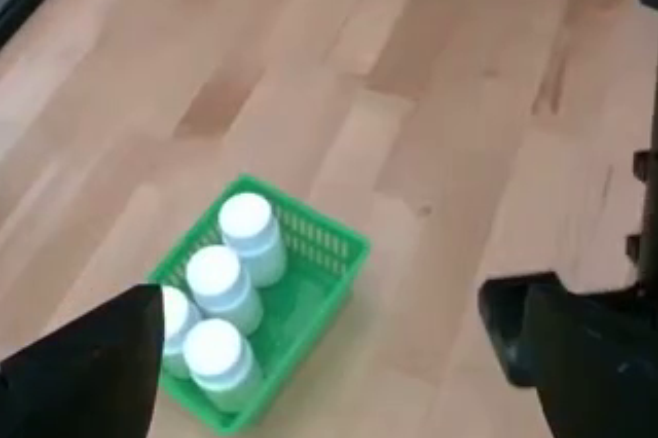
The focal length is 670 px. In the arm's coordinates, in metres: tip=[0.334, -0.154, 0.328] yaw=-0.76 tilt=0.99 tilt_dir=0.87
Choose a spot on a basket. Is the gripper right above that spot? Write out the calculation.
Basket: pixel (321, 264)
Spot straight below the gripper: below the picture
Gap right in the picture: about 0.003 m
Gap up in the picture: about 0.200 m
Picture right, in the arm's axes = (cos(yaw), sin(yaw)) = (cos(-0.76), sin(-0.76)) = (0.725, -0.689)
Picture up, in the arm's axes = (-sin(yaw), cos(yaw)) = (0.689, 0.725)
Move = gap right * picture right + gap up * picture up = 0.003 * (0.725, -0.689) + 0.200 * (0.689, 0.725) = (0.140, 0.143) m
Target = tip + move = (0.334, -0.154) + (0.140, 0.143) = (0.474, -0.011) m
Length of the move = sqrt(0.140^2 + 0.143^2) = 0.200 m
Lined up (within 0.02 m)? 0.200 >= 0.02, so no
